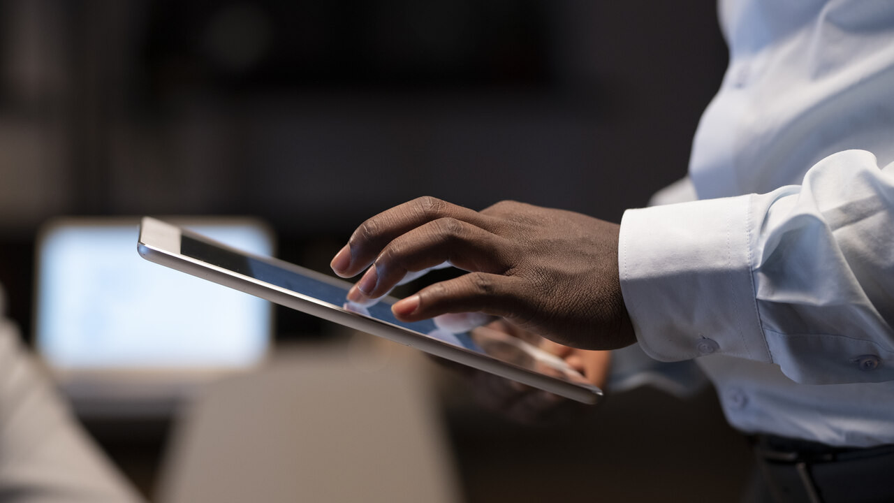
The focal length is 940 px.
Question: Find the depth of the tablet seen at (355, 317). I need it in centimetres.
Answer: Estimated at 41 cm.

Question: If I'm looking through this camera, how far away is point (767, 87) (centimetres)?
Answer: Close to 49 cm.

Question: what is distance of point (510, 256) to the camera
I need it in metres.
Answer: The camera is 0.38 m from point (510, 256).

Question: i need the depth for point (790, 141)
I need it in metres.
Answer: Depth: 0.47 m.

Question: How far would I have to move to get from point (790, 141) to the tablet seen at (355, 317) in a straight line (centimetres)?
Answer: About 24 cm apart.

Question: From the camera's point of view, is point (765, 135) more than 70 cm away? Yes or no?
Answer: no

